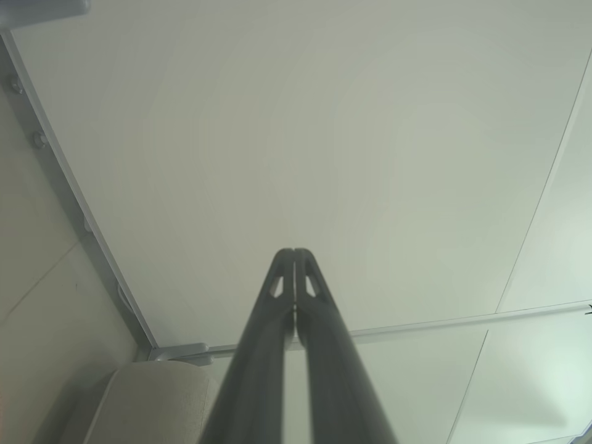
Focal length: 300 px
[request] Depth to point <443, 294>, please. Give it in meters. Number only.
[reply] 0.859
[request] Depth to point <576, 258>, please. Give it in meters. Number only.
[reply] 0.796
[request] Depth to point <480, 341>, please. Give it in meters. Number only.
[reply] 0.960
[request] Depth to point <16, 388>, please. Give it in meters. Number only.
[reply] 0.531
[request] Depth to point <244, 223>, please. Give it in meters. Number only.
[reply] 0.737
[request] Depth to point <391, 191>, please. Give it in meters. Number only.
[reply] 0.693
